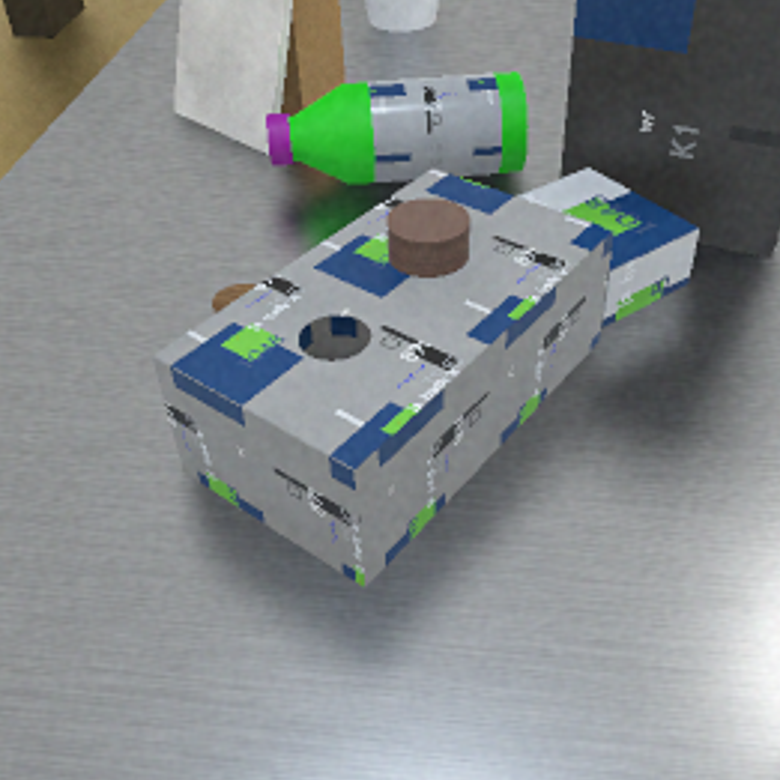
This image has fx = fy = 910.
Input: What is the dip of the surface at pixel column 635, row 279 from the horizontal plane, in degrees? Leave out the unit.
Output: 89
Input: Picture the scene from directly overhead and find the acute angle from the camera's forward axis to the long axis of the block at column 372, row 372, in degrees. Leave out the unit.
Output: 41
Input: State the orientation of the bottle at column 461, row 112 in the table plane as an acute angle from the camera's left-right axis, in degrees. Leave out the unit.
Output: 5
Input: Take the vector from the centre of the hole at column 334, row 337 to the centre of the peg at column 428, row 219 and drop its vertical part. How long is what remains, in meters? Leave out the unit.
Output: 0.066
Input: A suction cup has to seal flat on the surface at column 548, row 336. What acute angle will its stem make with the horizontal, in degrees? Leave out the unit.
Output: 0
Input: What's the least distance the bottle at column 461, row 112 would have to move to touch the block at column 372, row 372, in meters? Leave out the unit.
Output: 0.081
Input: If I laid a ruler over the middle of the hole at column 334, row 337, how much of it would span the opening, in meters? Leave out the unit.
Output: 0.028
